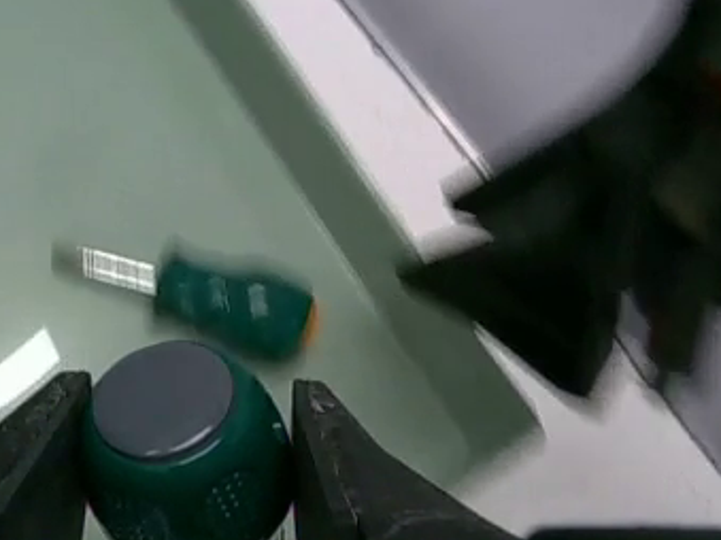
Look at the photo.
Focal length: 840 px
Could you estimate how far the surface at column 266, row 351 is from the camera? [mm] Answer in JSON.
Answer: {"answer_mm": 303}
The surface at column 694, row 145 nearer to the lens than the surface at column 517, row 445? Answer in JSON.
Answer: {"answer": true}
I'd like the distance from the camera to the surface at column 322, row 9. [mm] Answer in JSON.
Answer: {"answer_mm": 675}
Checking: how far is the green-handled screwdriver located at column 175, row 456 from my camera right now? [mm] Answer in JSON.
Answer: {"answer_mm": 115}
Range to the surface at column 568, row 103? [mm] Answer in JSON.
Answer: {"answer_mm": 653}
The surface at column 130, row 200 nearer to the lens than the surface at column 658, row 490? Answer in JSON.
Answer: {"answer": true}
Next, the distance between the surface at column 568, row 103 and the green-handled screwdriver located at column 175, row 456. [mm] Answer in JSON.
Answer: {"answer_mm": 586}
